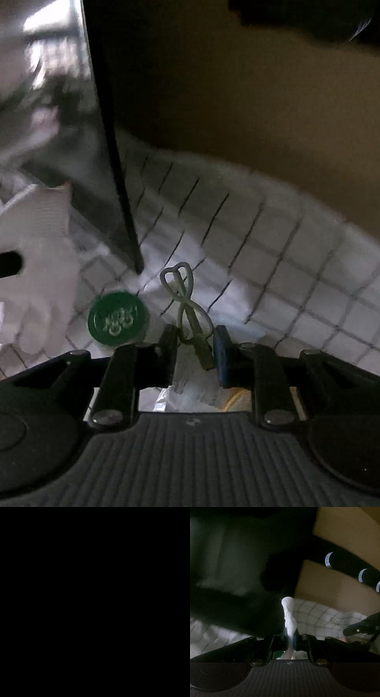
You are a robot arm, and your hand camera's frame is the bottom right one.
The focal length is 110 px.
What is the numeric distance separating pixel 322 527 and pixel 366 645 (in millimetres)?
512

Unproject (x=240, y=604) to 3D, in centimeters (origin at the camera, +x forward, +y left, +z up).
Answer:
(24.8, 10.6, -0.6)

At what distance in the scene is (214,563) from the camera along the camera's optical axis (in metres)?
0.20

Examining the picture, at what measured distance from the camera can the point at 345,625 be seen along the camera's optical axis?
0.44m

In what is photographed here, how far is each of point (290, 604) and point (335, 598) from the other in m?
0.32

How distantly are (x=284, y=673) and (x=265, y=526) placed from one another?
9.93 inches

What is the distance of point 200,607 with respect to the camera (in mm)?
246

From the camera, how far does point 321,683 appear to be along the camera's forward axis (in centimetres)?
3.9

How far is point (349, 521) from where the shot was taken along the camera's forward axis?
0.869ft

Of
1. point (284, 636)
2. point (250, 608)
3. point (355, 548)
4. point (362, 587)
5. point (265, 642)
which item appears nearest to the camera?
point (265, 642)

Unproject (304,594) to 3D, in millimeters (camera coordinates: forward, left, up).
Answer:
(390, -71, 26)

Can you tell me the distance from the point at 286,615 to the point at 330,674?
0.10m

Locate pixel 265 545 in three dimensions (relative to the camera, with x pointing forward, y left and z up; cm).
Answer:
(20.8, 4.3, 11.9)

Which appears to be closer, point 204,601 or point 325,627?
point 204,601

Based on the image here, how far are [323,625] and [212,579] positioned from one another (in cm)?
42.0

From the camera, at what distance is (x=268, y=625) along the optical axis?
274mm

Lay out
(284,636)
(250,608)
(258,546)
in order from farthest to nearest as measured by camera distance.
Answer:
1. (250,608)
2. (258,546)
3. (284,636)

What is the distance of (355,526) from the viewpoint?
27.0 centimetres

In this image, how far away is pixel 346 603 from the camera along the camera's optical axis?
1.335 ft

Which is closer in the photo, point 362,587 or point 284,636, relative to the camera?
point 284,636

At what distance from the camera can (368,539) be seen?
0.28 metres

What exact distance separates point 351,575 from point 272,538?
1.026 feet

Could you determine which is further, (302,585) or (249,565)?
(302,585)
